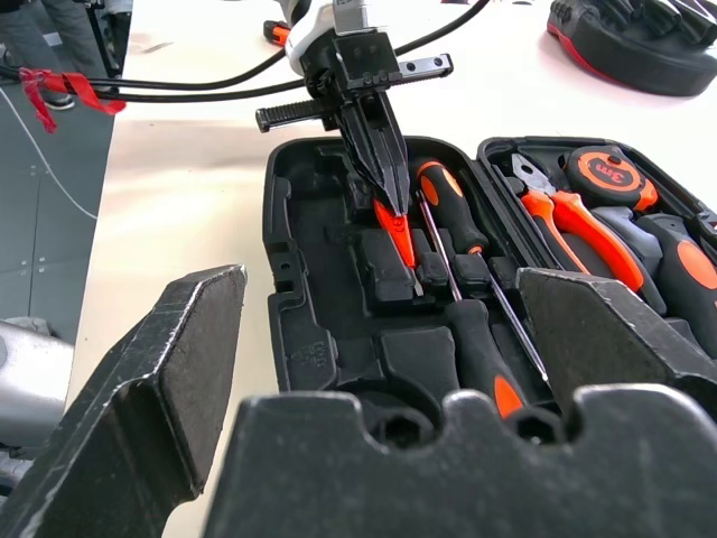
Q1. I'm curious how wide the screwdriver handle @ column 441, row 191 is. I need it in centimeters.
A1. ~2.0 centimeters

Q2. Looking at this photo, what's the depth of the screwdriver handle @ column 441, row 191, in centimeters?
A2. ~27.0 centimeters

